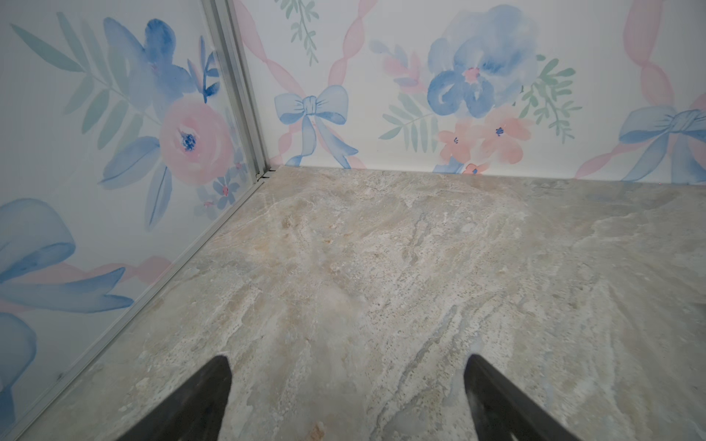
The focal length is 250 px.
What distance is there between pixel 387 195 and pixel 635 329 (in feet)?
0.923

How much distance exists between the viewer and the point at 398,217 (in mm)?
339

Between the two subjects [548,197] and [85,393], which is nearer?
[85,393]

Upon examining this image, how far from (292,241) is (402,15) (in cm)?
34.5

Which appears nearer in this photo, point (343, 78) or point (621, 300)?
point (621, 300)

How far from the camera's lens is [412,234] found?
31.2 cm

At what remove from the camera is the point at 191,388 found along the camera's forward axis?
0.075m

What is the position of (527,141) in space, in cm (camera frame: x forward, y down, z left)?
(41.6, -13.1, -30.2)

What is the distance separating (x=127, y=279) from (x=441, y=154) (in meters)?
0.495

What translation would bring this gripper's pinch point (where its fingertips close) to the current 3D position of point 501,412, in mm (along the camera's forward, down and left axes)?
(-23, 1, -45)

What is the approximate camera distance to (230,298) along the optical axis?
250 mm

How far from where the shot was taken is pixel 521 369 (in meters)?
0.186

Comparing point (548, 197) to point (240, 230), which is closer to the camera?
point (240, 230)

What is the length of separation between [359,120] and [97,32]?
13.32 inches

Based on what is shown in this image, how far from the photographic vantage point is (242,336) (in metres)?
0.218

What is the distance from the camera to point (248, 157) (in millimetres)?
495

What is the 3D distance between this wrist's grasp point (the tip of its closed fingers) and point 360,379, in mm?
108

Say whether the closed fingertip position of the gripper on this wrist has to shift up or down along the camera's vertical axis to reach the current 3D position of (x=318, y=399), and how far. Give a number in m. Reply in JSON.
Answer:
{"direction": "down", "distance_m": 0.067}

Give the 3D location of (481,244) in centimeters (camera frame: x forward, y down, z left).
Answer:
(29.2, 2.2, -15.7)

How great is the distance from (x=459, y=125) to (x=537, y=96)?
0.373ft

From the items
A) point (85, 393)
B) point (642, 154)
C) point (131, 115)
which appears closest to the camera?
point (85, 393)

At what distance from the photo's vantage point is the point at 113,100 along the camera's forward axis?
26.4 centimetres

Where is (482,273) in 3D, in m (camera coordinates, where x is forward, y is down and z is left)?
(0.258, 0.048, -0.140)

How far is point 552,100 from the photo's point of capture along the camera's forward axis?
0.380 m

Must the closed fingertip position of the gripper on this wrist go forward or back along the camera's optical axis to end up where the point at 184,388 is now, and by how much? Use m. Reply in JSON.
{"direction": "back", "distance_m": 0.020}

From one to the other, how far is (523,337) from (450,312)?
0.057 metres

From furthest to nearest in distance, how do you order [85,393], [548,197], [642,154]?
1. [642,154]
2. [548,197]
3. [85,393]
